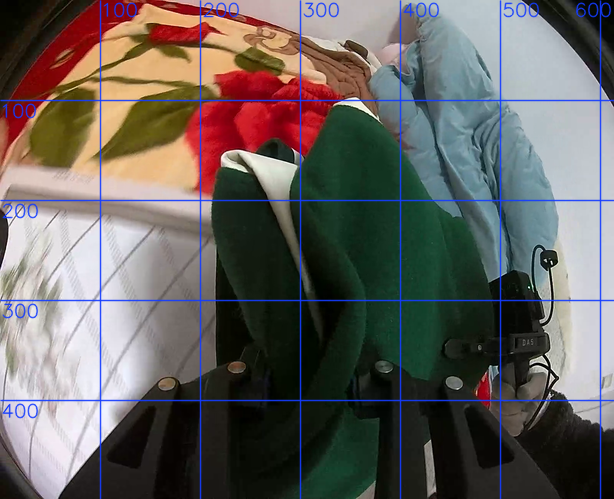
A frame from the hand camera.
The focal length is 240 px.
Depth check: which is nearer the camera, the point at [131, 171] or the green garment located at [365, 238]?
The green garment located at [365, 238].

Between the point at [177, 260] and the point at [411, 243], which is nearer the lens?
The point at [411, 243].

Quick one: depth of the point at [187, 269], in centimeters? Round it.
20cm.

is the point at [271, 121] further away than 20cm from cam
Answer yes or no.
Yes.

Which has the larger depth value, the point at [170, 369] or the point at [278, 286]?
The point at [170, 369].

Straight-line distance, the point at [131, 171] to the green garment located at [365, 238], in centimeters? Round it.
23cm.

